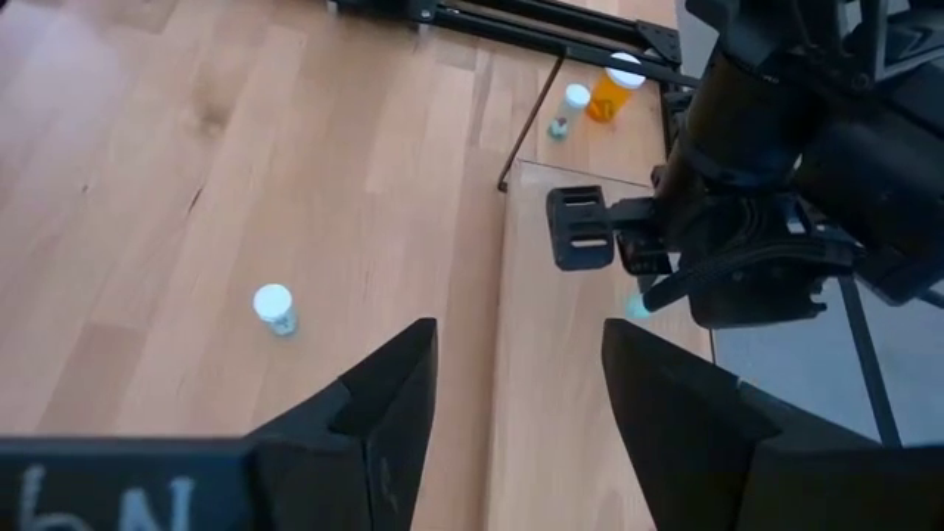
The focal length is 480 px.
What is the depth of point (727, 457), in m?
0.06
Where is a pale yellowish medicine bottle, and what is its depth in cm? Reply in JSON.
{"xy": [617, 83], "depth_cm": 52.3}
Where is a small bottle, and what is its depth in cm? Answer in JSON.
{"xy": [575, 102], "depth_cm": 49.5}
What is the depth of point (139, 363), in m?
0.37
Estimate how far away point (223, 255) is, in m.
0.41
